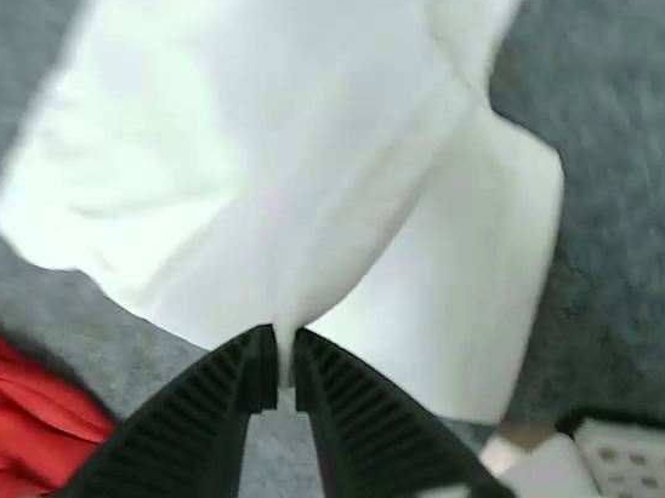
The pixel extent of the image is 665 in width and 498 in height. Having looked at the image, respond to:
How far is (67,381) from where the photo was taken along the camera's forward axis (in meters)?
0.269

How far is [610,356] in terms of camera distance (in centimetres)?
20.6

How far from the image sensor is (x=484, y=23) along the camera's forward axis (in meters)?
0.195

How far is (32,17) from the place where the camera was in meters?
0.245

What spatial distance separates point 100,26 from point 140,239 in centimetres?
9.6

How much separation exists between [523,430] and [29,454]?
0.220 metres

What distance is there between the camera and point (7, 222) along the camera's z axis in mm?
264

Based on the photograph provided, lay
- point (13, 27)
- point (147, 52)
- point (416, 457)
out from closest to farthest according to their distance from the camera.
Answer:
1. point (416, 457)
2. point (147, 52)
3. point (13, 27)

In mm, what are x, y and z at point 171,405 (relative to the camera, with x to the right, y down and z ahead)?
(-29, 28, 98)

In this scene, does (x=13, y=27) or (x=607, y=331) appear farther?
(x=13, y=27)

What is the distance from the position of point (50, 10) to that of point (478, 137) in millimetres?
197

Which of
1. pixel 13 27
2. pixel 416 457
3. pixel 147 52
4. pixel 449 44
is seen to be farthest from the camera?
pixel 13 27

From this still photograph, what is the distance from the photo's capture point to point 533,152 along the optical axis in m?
0.207

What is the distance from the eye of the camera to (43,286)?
0.265 metres

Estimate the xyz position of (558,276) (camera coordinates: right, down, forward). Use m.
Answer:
(0.085, 0.011, 0.210)

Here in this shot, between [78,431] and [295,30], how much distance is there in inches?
7.99

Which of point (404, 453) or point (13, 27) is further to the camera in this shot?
point (13, 27)

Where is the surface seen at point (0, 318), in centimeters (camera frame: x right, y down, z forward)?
(-16.8, 3.5, 27.3)

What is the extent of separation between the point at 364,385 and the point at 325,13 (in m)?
0.151

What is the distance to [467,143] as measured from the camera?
0.644 feet

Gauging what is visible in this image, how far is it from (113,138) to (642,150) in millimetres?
208

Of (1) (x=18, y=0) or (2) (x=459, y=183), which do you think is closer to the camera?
(2) (x=459, y=183)

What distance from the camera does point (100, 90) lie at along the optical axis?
237 millimetres
